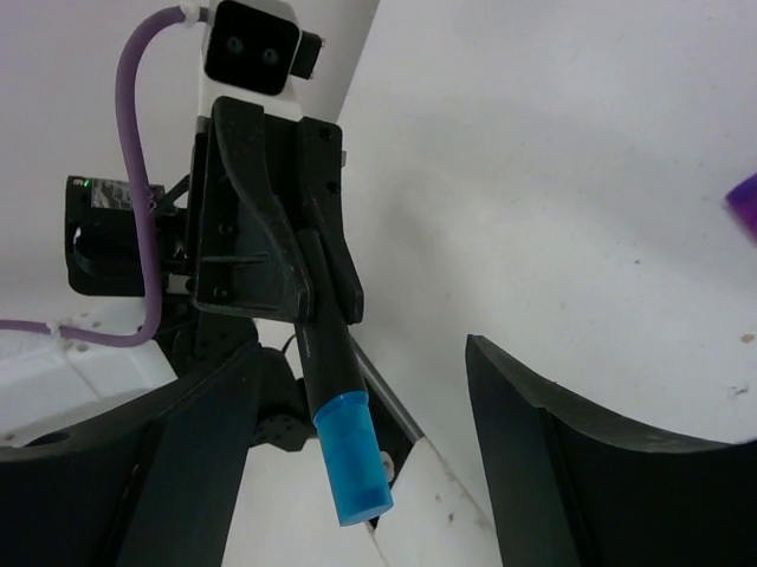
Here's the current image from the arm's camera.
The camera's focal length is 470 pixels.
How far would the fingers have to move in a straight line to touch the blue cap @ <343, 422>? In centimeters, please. 2.4 cm
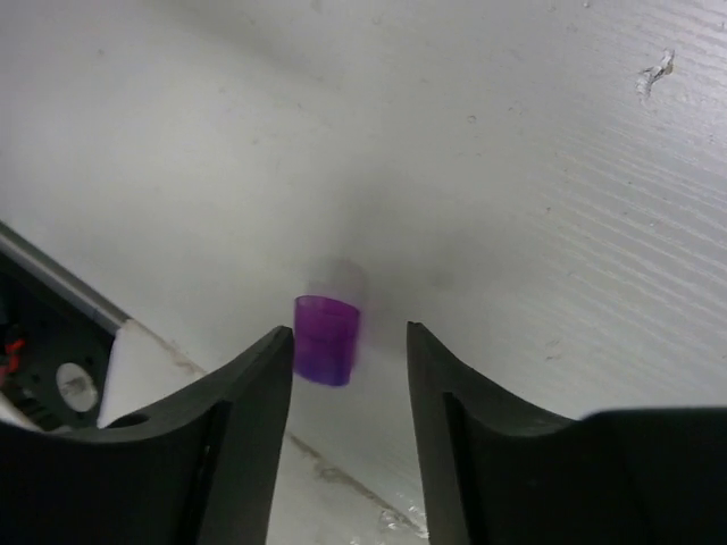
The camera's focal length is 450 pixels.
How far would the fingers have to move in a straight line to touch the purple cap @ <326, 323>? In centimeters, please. 2.1 cm
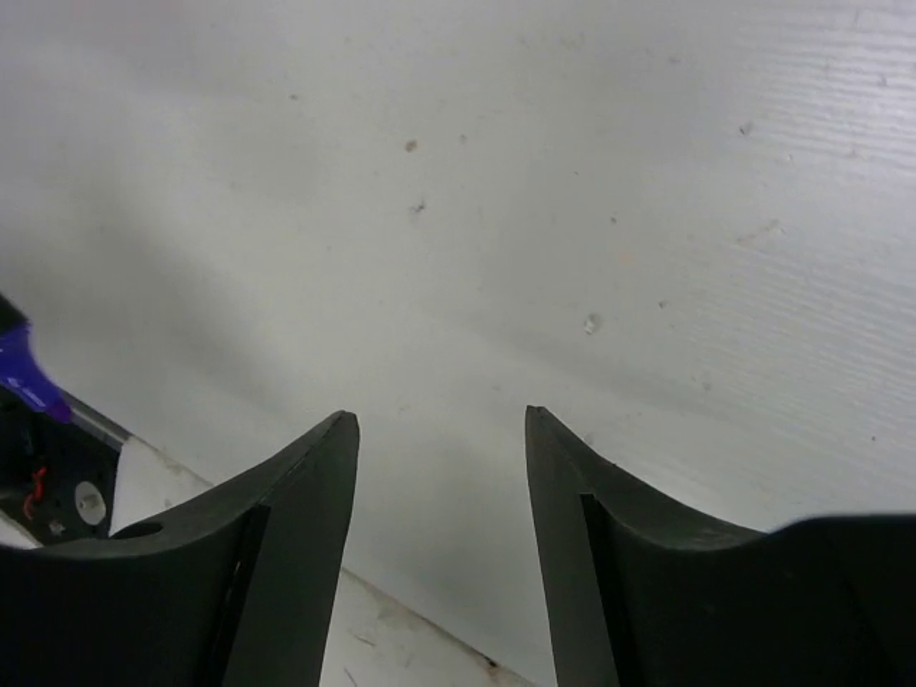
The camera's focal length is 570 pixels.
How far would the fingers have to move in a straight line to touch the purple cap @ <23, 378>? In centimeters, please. 11.1 cm
